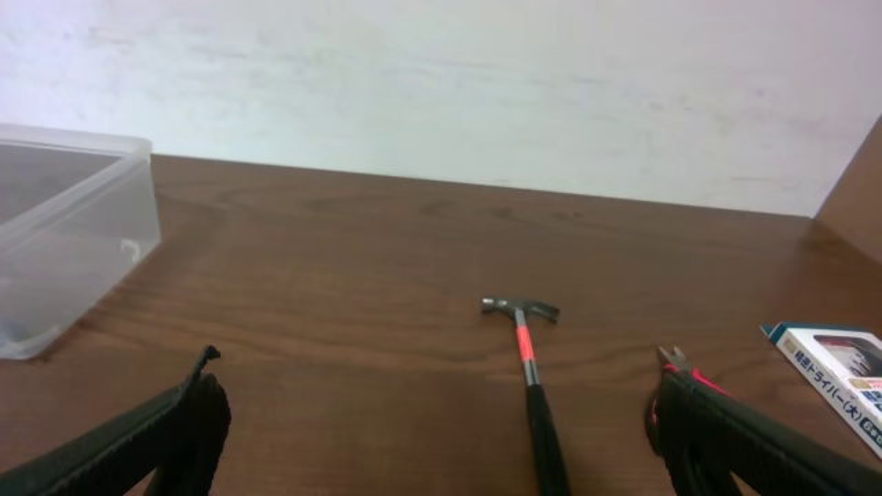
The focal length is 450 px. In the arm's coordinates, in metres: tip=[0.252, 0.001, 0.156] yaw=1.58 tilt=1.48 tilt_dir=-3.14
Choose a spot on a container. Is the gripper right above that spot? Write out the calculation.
Container: pixel (77, 200)
Where the gripper would land: below the picture
Offset right in the picture ≈ -0.240 m
Offset up in the picture ≈ 0.207 m
Picture right, in the arm's axes = (cos(yaw), sin(yaw)) = (cos(1.58), sin(1.58)) = (-0.009, 1.000)
Picture up, in the arm's axes = (-sin(yaw), cos(yaw)) = (-1.000, -0.009)
Move = offset right × picture right + offset up × picture up = -0.240 × (-0.009, 1.000) + 0.207 × (-1.000, -0.009) = (-0.205, -0.242) m
New position = tip + move = (0.252, 0.001) + (-0.205, -0.242) = (0.047, -0.241) m
Length of the move = √((-0.205)² + (-0.242)²) = 0.317 m
Lined up (within 0.02 m)? 0.317 ≥ 0.02, so no
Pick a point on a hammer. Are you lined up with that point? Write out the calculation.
Hammer: pixel (516, 307)
Where the gripper would land: below the picture
Offset right in the picture ≈ 0.076 m
Offset up in the picture ≈ 0.240 m
Picture right, in the arm's axes = (cos(yaw), sin(yaw)) = (cos(1.58), sin(1.58)) = (-0.009, 1.000)
Picture up, in the arm's axes = (-sin(yaw), cos(yaw)) = (-1.000, -0.009)
Move = offset right × picture right + offset up × picture up = 0.076 × (-0.009, 1.000) + 0.240 × (-1.000, -0.009) = (-0.241, 0.074) m
New position = tip + move = (0.252, 0.001) + (-0.241, 0.074) = (0.011, 0.075) m
Length of the move = √((-0.241)² + 0.074²) = 0.252 m
Lined up (within 0.02 m)? 0.252 ≥ 0.02, so no
